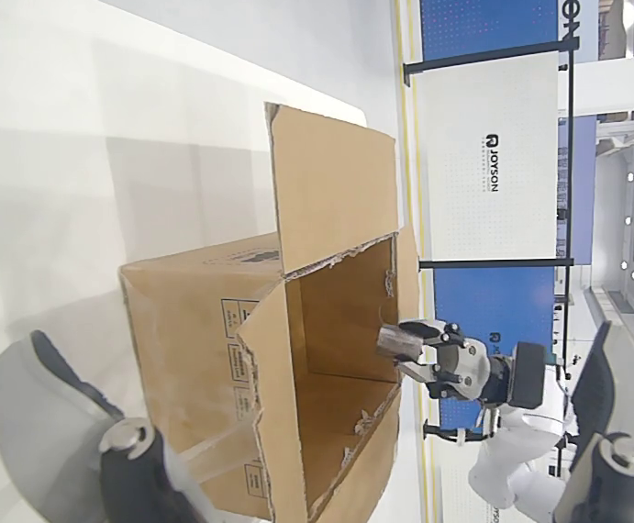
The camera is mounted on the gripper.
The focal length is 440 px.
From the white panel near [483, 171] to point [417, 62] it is 0.9 m.
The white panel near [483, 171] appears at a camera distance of 3.1 m.
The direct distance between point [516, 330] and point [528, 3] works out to 2.3 m.
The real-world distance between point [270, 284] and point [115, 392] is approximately 0.2 m.
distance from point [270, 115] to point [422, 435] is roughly 3.9 m
